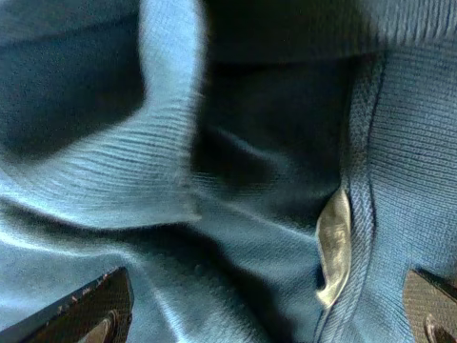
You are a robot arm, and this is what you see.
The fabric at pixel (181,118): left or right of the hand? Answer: Left
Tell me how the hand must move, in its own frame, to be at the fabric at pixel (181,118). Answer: 0.024 m left, 0.050 m up and 0.007 m forward
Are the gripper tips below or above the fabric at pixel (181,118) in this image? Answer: Below
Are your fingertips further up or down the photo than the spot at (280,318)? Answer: Up
